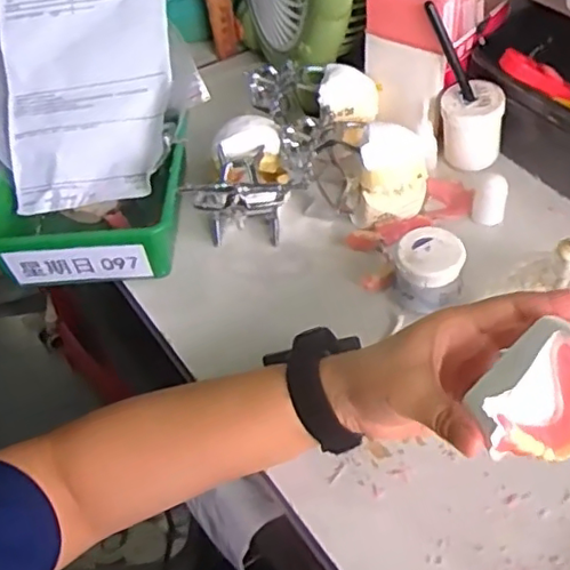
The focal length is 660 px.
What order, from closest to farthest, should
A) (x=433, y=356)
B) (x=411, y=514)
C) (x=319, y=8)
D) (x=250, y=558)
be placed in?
(x=433, y=356), (x=411, y=514), (x=250, y=558), (x=319, y=8)

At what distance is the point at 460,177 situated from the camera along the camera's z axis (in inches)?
24.42

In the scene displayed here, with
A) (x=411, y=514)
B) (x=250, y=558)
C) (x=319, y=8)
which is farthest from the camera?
(x=319, y=8)

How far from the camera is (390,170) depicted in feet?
1.818

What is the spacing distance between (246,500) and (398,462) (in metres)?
0.141

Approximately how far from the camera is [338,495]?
420 mm

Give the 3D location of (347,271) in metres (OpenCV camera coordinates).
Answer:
(0.053, -0.011, 0.553)

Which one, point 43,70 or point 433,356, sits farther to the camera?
point 43,70

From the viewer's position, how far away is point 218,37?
78.1 cm

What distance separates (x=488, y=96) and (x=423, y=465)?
34.5 centimetres

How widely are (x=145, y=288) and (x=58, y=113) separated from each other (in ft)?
0.526

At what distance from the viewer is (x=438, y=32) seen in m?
0.574

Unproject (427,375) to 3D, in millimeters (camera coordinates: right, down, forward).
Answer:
(77, 48, 350)

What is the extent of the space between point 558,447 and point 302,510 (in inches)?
6.48

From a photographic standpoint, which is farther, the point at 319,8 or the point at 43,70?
the point at 319,8

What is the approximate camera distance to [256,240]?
583 millimetres

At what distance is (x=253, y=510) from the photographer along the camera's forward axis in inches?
19.99

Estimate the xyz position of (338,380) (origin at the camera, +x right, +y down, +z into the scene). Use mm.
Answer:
(31, 56, 381)

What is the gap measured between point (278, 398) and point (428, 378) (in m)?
0.097

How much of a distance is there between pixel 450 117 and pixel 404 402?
13.30 inches

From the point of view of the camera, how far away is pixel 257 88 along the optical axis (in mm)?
638

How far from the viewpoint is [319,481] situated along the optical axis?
425 millimetres

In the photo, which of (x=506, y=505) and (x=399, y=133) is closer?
(x=506, y=505)
